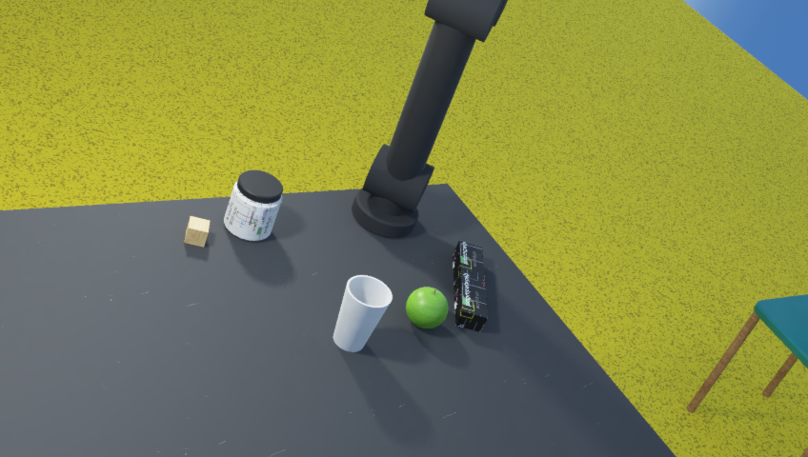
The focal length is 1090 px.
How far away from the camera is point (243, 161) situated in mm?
3755

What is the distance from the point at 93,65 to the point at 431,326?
2.522 m

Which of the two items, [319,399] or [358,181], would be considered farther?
[358,181]

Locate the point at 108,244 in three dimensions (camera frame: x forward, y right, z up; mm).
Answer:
(1730, -471, -25)

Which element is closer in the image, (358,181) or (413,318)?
(413,318)

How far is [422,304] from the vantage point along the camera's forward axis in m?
1.793

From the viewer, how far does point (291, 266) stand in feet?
6.050

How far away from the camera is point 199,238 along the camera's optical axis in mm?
1792

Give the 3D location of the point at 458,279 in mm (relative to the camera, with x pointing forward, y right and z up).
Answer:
(1936, 98, -91)

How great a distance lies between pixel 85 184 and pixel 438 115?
1850 millimetres

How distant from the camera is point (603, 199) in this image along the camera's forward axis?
4417 mm

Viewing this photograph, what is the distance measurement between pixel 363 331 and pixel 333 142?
2418 mm

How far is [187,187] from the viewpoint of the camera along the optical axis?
3.530m

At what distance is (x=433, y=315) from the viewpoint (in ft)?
5.883

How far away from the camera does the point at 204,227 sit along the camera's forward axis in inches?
70.60

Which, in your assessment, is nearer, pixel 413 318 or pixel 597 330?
pixel 413 318

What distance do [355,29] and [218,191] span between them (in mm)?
1582
